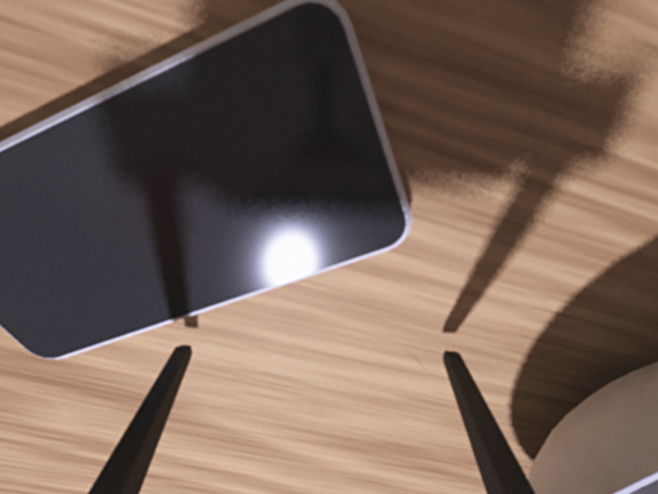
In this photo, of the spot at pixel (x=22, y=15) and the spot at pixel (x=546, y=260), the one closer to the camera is the spot at pixel (x=22, y=15).
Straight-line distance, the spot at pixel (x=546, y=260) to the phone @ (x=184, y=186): one hundred nineteen millimetres.
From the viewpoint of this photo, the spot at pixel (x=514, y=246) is one hundred twenty-four millimetres away.
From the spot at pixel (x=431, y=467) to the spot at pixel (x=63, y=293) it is one hundred eighty-three millimetres.
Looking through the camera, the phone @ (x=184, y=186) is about one hundred three millimetres away.
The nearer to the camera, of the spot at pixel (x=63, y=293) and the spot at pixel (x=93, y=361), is the spot at pixel (x=63, y=293).
